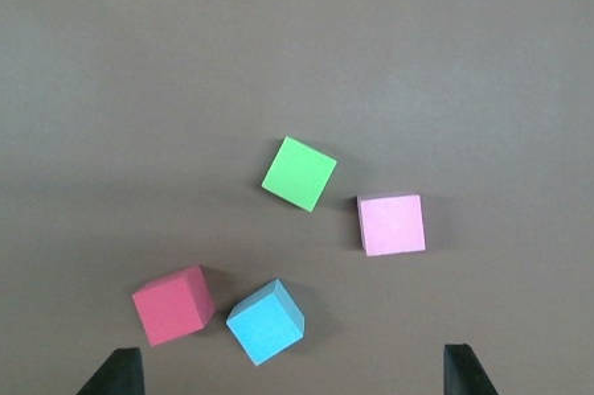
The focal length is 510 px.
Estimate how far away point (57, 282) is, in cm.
60.1
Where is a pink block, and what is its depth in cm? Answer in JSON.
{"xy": [173, 304], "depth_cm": 54.1}
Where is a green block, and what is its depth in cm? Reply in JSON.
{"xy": [297, 177], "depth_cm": 53.5}
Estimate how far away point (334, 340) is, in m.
0.60
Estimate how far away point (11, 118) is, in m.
0.59
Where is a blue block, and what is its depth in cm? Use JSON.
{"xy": [267, 323], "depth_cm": 54.0}
